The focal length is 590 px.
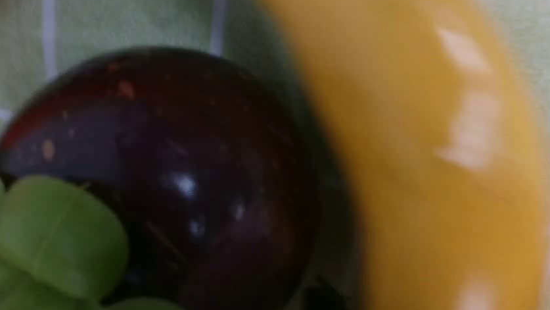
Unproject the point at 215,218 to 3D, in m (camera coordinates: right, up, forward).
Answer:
(-0.009, -0.010, 0.090)

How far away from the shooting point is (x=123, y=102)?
0.298 feet

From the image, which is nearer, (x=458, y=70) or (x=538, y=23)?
(x=458, y=70)

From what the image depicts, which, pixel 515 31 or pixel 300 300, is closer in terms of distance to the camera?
pixel 515 31

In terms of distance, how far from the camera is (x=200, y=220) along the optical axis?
8.9 centimetres

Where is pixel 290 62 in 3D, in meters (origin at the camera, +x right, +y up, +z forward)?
(0.003, 0.019, 0.124)

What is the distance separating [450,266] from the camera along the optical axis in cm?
9.5

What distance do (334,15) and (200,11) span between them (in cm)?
4.5

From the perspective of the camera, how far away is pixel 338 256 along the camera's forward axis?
13.6cm

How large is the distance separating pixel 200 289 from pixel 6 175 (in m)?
0.04

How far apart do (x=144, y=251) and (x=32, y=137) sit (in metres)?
0.03

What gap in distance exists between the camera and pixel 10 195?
8.7cm

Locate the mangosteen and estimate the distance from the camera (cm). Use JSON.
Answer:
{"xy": [167, 180], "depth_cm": 8.8}

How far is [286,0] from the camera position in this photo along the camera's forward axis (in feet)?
0.30

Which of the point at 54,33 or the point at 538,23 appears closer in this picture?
the point at 538,23

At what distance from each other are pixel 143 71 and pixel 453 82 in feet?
0.15

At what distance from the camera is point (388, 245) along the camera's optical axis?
0.317ft

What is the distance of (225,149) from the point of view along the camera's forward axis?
9.2 cm
